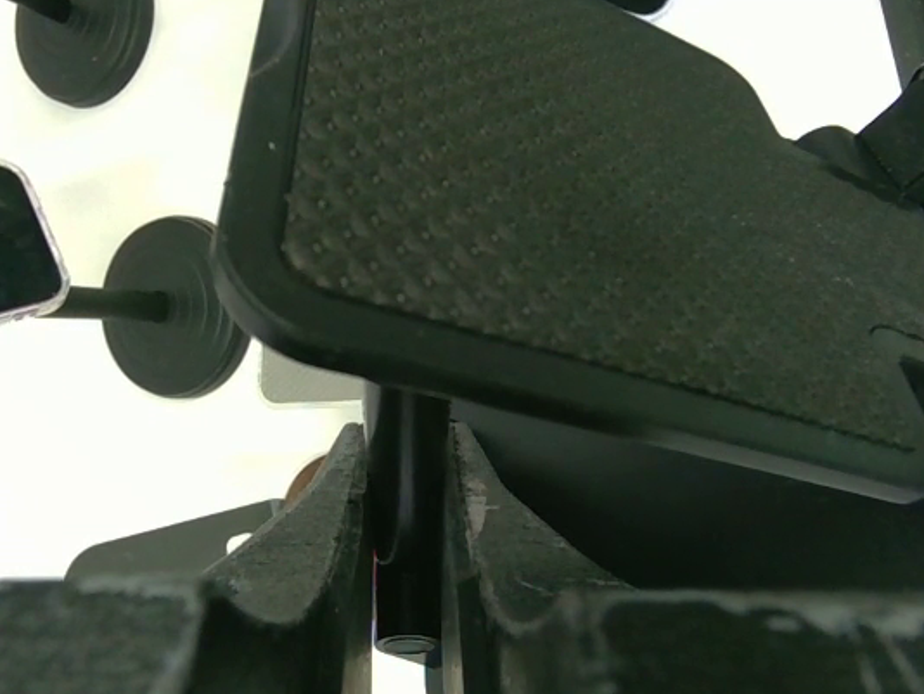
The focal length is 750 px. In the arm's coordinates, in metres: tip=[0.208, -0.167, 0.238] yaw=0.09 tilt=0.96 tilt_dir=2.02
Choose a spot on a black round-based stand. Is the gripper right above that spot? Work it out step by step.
Black round-based stand: at (177, 343)
Going straight down, the gripper lands at: (635, 379)
Offset right in the picture ≈ -0.265 m
Offset up in the picture ≈ 0.020 m
Picture right, in the arm's axes = (cos(yaw), sin(yaw)) = (cos(0.09), sin(0.09)) = (0.996, 0.090)
Picture up, in the arm's axes = (-sin(yaw), cos(yaw)) = (-0.090, 0.996)
Move = offset right × picture right + offset up × picture up = -0.265 × (0.996, 0.090) + 0.020 × (-0.090, 0.996) = (-0.266, -0.004) m
Goal = tip + move = (0.208, -0.167) + (-0.266, -0.004) = (-0.058, -0.171) m
Distance to move = √((-0.266)² + (-0.004)²) = 0.266 m
Lined up (within 0.02 m)? 0.266 ≥ 0.02, so no
